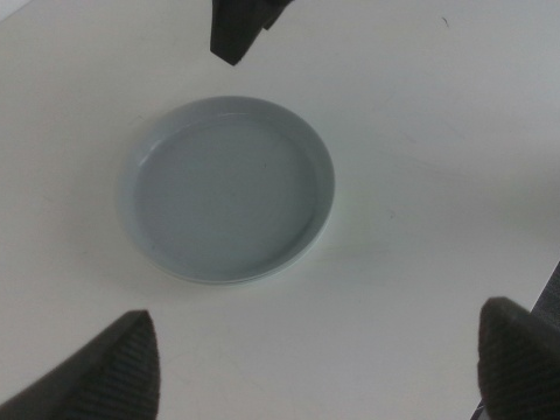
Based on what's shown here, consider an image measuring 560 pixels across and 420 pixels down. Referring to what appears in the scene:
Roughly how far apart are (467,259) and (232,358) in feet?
0.696

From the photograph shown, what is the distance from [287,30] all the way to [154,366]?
1.773 feet

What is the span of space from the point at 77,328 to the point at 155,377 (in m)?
0.349

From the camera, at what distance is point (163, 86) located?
0.569 m

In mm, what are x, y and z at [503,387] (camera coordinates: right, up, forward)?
(45, -36, 103)

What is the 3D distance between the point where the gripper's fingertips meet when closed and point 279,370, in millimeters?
304

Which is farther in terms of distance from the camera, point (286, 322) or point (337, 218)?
point (337, 218)

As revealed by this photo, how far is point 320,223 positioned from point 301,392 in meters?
0.140

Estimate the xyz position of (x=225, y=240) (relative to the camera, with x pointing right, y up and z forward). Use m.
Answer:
(-0.047, -0.027, 0.466)

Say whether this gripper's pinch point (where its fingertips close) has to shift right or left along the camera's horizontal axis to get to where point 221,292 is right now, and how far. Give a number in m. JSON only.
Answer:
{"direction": "left", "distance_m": 0.059}

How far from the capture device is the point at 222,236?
18.46 inches

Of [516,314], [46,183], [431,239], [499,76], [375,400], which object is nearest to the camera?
[516,314]

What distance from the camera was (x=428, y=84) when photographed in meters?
0.549

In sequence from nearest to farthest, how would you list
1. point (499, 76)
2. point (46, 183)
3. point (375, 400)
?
point (375, 400) → point (46, 183) → point (499, 76)

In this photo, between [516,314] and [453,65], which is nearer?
[516,314]

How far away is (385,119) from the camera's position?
529 mm

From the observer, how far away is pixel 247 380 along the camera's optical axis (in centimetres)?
40.4

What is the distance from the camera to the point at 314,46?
0.588 meters

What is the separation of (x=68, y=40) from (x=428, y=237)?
453mm

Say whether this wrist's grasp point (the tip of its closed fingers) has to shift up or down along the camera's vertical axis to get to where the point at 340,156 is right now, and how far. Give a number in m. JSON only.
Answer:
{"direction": "up", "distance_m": 0.081}

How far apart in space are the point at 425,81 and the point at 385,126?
77 millimetres

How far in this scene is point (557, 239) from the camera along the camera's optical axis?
1.469ft

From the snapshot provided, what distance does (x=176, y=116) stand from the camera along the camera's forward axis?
0.531 metres

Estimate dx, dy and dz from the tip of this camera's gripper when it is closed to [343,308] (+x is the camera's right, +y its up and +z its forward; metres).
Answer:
(0.041, -0.051, 0.310)

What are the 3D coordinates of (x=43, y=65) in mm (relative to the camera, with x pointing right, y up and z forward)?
(-255, 156, 591)

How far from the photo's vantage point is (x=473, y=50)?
570 mm

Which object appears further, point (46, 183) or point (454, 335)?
point (46, 183)
